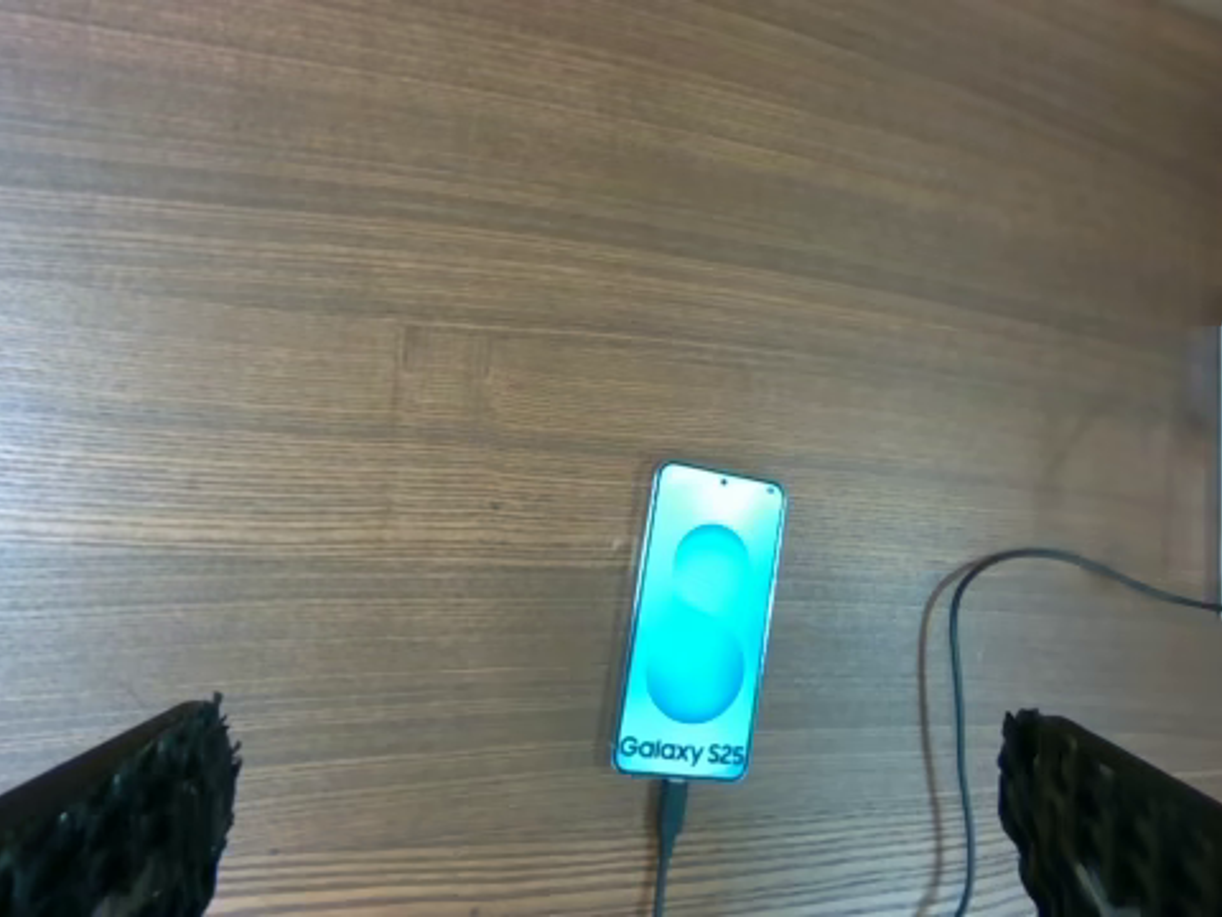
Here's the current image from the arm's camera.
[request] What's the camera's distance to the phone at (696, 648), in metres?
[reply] 0.393 metres
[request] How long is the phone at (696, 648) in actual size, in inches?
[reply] 5.7 inches
